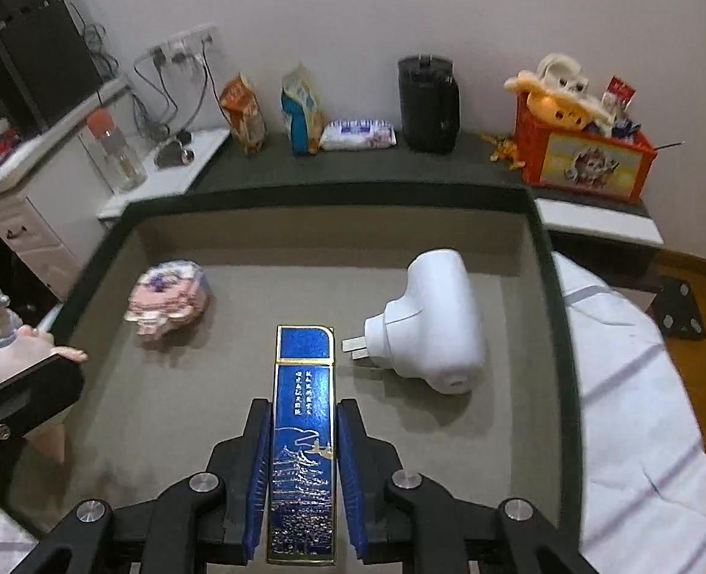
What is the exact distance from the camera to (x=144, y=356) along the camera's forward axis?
0.722ft

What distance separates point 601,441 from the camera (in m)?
0.155

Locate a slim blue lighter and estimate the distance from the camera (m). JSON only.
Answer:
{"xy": [303, 437], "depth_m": 0.109}

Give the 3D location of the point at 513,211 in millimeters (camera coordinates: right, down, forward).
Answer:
(98, -46, 210)

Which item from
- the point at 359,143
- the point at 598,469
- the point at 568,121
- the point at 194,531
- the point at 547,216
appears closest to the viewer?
the point at 194,531

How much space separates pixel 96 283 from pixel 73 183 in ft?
2.864

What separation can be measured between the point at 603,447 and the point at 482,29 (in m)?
0.940

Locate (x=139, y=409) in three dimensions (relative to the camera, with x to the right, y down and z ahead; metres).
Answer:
(-0.130, 0.074, 0.195)

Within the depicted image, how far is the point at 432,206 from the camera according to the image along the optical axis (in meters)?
0.221

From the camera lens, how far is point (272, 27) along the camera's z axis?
80.5cm

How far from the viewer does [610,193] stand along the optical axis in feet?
2.410

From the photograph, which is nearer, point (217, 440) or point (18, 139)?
point (217, 440)

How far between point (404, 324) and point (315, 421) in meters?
0.071

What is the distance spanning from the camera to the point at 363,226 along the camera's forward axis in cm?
23.7

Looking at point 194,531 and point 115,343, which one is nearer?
point 194,531

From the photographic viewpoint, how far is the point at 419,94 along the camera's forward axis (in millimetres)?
775

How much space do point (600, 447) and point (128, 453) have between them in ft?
0.875

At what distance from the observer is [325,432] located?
11.1cm
